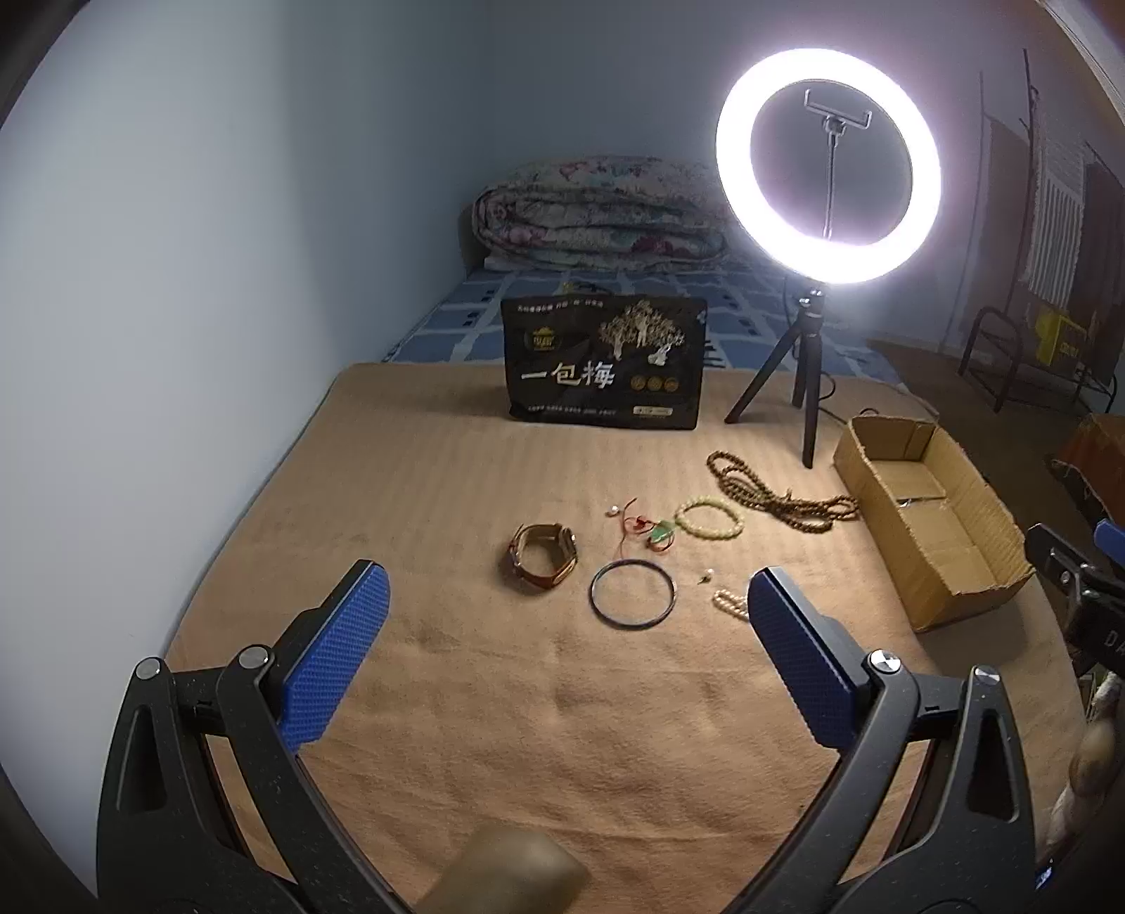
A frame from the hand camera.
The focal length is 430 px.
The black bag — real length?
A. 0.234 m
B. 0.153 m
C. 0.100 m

A

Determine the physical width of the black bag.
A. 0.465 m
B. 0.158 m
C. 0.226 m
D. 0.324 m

B

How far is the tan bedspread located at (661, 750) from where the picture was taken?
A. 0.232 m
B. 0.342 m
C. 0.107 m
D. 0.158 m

A

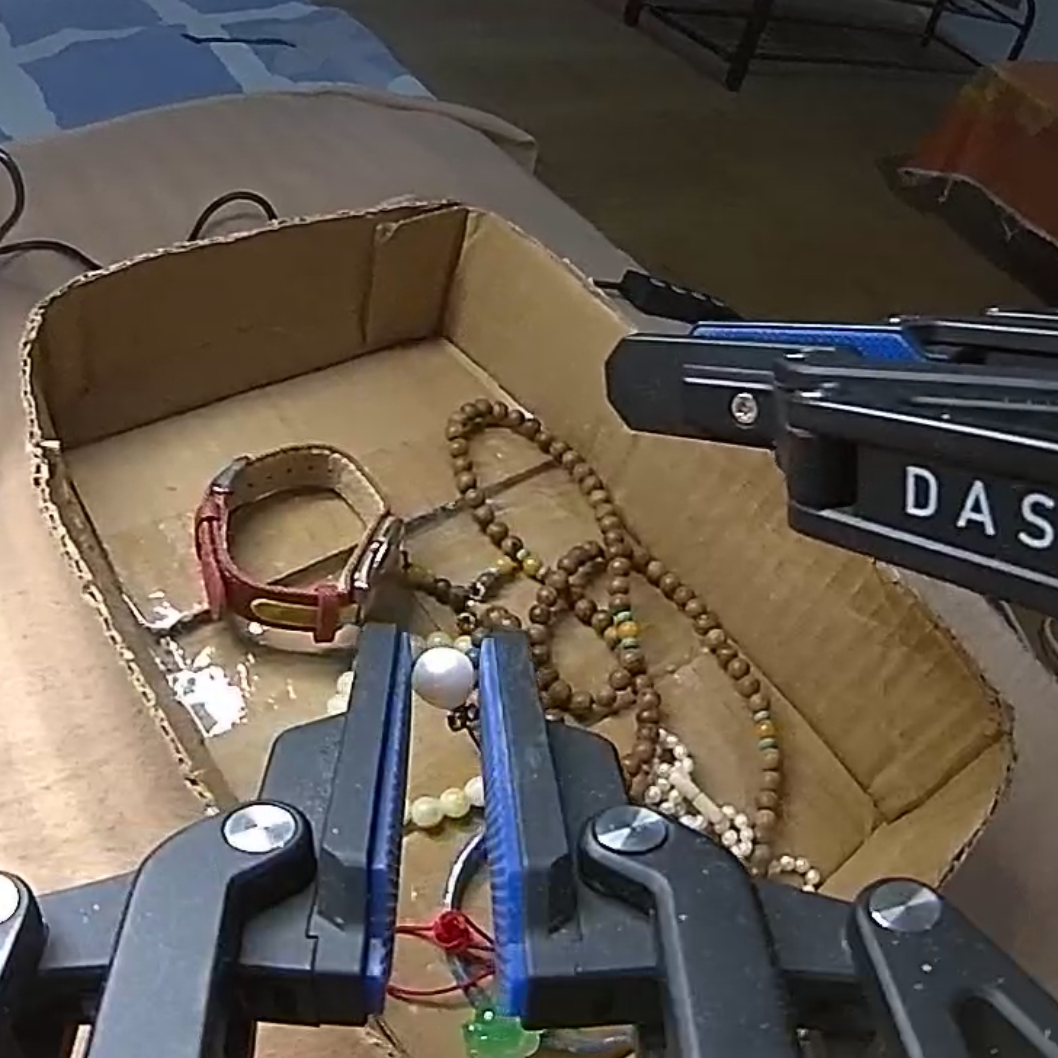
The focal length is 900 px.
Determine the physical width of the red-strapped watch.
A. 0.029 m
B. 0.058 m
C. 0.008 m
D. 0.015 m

B

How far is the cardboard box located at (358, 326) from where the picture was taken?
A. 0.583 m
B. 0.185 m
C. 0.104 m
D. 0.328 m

D

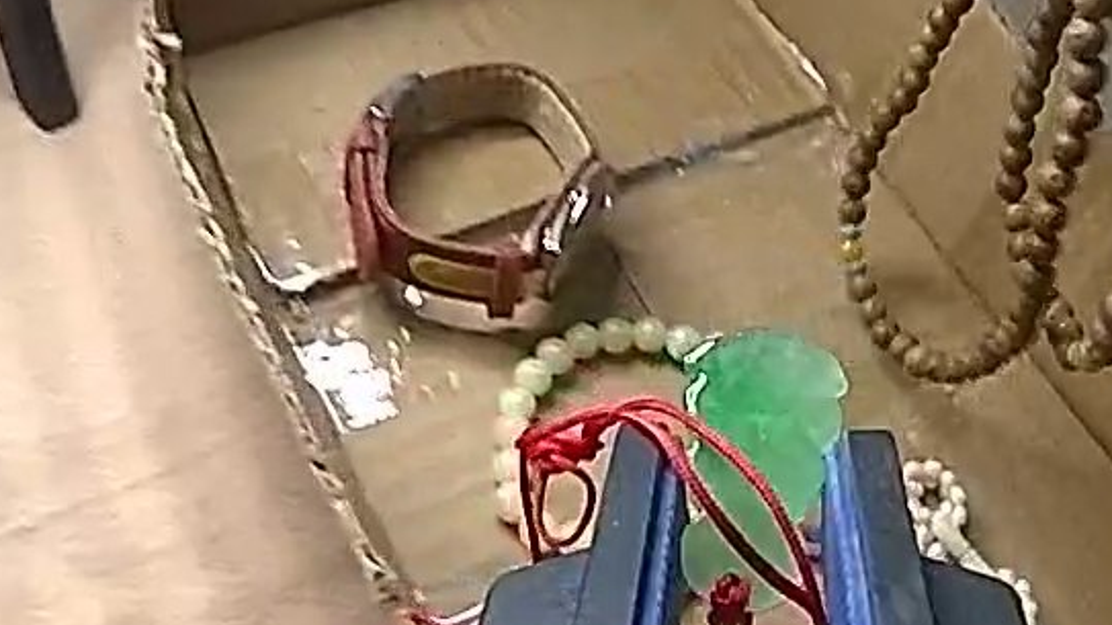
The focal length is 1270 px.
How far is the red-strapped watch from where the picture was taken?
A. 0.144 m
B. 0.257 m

B

